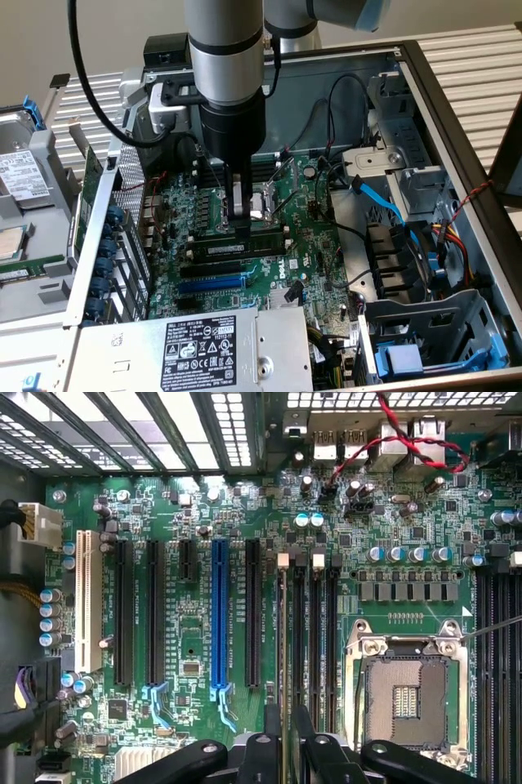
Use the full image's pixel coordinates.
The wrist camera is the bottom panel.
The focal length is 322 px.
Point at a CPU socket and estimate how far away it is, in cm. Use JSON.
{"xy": [404, 694], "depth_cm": 19.9}
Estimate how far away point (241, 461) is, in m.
0.185
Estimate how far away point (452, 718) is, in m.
0.198
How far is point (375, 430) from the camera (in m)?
0.183
